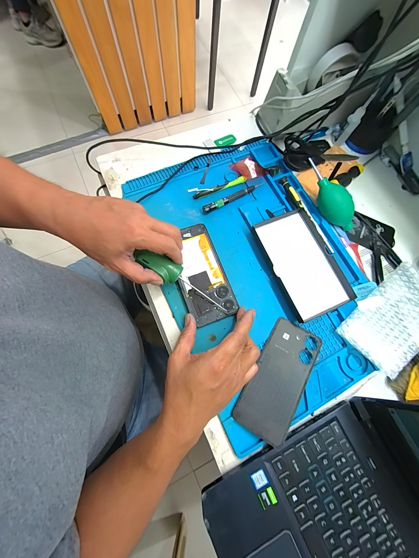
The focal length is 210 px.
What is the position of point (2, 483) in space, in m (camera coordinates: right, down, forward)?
(-0.157, 0.155, 0.157)

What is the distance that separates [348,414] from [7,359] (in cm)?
41.1

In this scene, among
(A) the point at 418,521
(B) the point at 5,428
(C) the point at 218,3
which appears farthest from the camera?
(C) the point at 218,3

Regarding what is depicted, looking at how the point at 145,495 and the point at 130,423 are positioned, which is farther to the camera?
the point at 130,423

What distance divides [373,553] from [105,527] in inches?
12.71

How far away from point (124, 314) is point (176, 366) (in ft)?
0.55

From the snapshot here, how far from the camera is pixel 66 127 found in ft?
4.84

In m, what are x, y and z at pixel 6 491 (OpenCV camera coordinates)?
(-0.155, 0.162, 0.158)

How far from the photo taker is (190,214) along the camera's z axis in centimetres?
37.7

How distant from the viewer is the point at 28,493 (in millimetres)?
171

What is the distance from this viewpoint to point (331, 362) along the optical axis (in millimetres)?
323

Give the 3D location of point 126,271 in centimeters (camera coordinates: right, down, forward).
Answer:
(-10.6, -1.0, 26.5)

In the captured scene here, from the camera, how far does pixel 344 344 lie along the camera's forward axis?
331 mm

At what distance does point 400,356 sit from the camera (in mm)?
296

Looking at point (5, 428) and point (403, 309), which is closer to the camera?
point (5, 428)

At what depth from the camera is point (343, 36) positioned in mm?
374

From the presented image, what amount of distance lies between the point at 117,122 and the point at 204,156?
4.762 ft

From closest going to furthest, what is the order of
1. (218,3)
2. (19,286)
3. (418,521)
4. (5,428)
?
(5,428) < (19,286) < (418,521) < (218,3)

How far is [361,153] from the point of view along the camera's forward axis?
0.45 metres

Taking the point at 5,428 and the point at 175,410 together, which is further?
the point at 175,410

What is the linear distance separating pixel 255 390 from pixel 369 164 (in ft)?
1.65

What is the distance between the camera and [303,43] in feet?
1.19

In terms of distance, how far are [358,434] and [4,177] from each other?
0.56 metres
